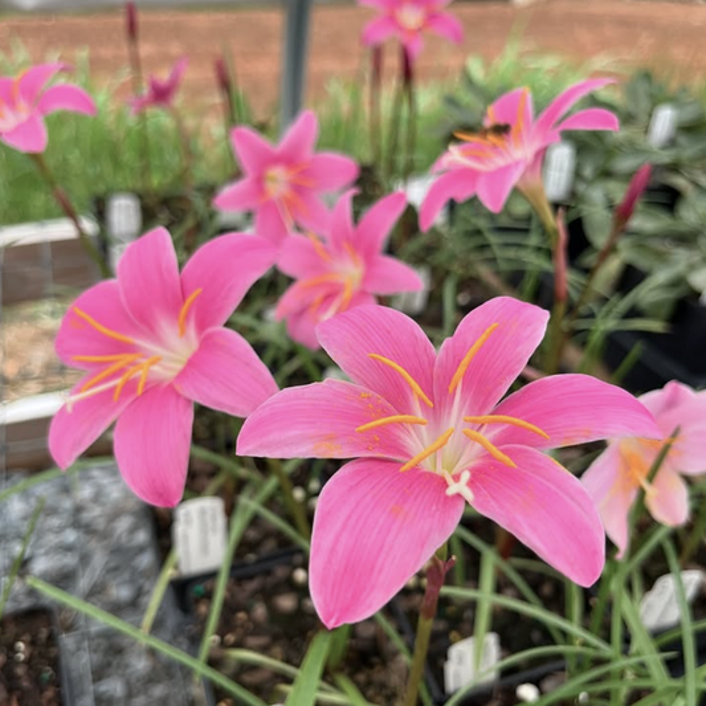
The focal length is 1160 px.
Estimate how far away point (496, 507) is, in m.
0.216
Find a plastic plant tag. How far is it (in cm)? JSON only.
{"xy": [199, 535], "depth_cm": 35.4}
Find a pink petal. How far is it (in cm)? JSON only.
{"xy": [323, 424], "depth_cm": 22.5}
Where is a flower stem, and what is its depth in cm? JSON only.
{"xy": [70, 215], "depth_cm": 35.4}
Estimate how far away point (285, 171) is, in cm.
42.2
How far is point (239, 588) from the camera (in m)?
0.379
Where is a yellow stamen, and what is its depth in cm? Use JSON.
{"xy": [507, 421], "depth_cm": 22.7}
